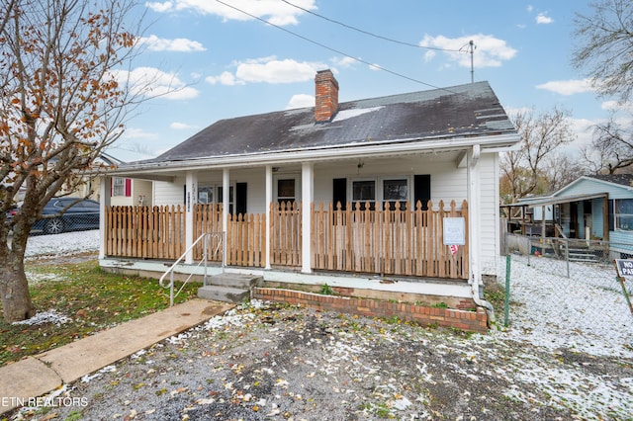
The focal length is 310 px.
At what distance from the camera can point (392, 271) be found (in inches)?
214

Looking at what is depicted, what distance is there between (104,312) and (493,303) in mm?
7113

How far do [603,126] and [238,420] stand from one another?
30201mm

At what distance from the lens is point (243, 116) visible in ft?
37.7

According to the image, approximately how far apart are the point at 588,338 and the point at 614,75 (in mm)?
18548

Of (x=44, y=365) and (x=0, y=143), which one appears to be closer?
(x=44, y=365)

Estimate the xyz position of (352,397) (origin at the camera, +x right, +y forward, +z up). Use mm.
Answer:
(341, 2918, -1770)

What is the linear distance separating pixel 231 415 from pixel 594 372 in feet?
13.3

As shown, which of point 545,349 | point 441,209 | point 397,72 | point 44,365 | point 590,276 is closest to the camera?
point 44,365

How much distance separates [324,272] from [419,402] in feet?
10.4

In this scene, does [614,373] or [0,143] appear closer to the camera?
[614,373]

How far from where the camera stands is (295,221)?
20.2 feet

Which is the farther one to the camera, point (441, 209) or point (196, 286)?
point (196, 286)

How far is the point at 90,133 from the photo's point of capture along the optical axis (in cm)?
513

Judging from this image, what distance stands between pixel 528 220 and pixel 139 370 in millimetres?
24797

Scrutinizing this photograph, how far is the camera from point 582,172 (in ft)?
103

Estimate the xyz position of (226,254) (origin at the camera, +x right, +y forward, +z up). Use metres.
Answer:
(-1.96, 6.68, -0.95)

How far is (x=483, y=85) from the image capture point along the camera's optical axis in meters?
8.98

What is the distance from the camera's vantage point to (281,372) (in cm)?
335

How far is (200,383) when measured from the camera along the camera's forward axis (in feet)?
10.2

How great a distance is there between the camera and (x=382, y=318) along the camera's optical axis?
16.6 ft

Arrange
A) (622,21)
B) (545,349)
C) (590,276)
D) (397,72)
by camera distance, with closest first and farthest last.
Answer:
(545,349) → (590,276) → (397,72) → (622,21)

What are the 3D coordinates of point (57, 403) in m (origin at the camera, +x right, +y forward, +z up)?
(-2.34, 2.79, -1.75)
